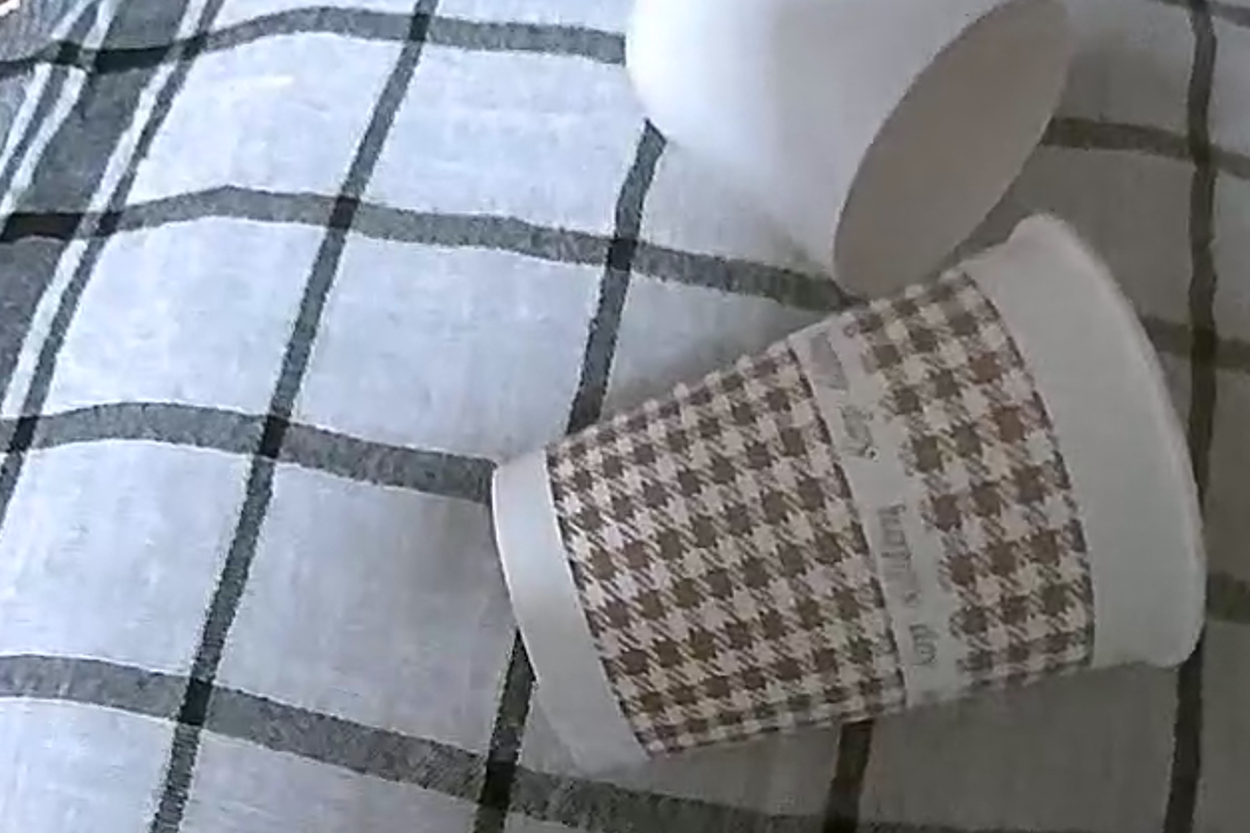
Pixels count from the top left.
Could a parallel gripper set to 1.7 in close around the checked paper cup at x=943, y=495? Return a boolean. false
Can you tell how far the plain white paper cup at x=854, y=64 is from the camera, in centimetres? about 18.4 cm
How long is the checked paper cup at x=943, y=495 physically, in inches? about 3.7 in
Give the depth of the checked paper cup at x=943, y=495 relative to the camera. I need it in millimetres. about 157 mm
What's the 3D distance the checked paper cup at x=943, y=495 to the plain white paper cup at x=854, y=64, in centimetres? about 7.6 cm
